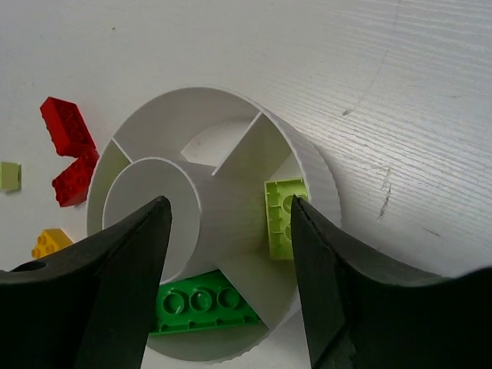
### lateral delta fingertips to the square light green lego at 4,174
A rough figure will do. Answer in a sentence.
For the fingers to line up with the square light green lego at 4,174, the hand should shift 27 cm left.

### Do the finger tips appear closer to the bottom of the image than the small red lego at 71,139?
Yes.

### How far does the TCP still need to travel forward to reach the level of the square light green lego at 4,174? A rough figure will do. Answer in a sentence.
The fingertips would come level with the square light green lego at 4,174 after a forward move of 16 cm.

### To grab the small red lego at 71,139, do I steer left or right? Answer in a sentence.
Relative to the end effector, the small red lego at 71,139 falls on the left.

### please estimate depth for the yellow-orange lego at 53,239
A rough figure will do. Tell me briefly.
The depth of the yellow-orange lego at 53,239 is 35 cm.

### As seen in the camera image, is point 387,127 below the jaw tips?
No.

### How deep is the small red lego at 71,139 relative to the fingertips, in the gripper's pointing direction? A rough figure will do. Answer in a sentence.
Only counting the approach direction, the small red lego at 71,139 is forward of the fingertip plane by 16 cm.

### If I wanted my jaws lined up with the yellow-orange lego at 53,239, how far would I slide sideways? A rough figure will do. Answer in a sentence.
Laterally, the yellow-orange lego at 53,239 lies away from the gripper tips by 19 cm left.

